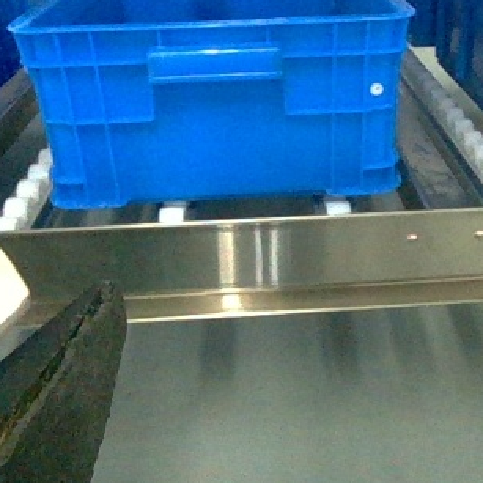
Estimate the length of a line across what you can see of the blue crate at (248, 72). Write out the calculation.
Actual size ~ 31.0 cm
Endpoints: (33, 82), (399, 65)
Apparent size = sqrt((399 - 33)**2 + (82 - 65)**2) = 366 px
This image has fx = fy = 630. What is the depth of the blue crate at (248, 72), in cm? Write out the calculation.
Depth = focal length * actual size / apparent size = 630 * 31.0 / 366 = 53.4 cm
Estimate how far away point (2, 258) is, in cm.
26.4
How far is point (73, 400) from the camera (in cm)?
8.2
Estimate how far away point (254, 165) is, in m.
0.575
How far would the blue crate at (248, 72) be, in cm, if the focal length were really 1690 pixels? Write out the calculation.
Depth = focal length * actual size / apparent size = 1690 * 31.0 / 366 = 143.1 cm
